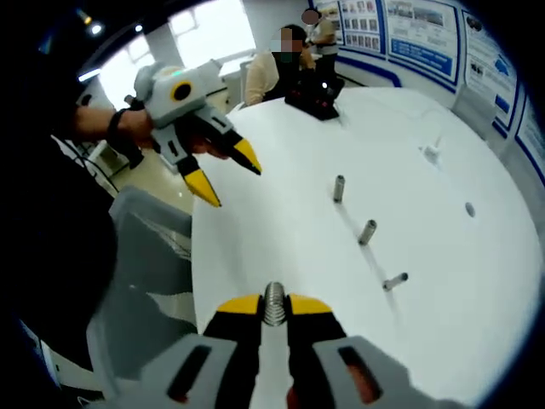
what is distance of the spring at (272,302) to the camera
Answer in centimeters. Roughly is fine. Answer: About 11 cm
Need depth of the point at (199,310) from the camera. Answer in centimeters. Roughly is fine. Answer: About 23 cm
How far is the point at (125,177) from me, looking through this camera, in centimeters? Roughly is fine. Answer: About 219 cm
how much deeper in the frame is the point at (411,143) than the point at (318,281)
Answer in centimeters. Roughly is fine. Answer: About 12 cm
Estimate the distance that separates the point at (220,77) and the spring at (272,302). Answer in centimeters. Roughly is fine. Answer: About 207 cm
Is the point at (399,215) nearer to the point the photo was taken from than the point at (220,77)? Reply YES or NO. Answer: YES
Give the depth of the point at (150,256) relative to the camera. Answer in centimeters. Roughly is fine. Answer: About 26 cm
What's the length of the vector from the point at (318,281) to the point at (125,177), in centimeters? Roughly is fine. Answer: About 332 cm
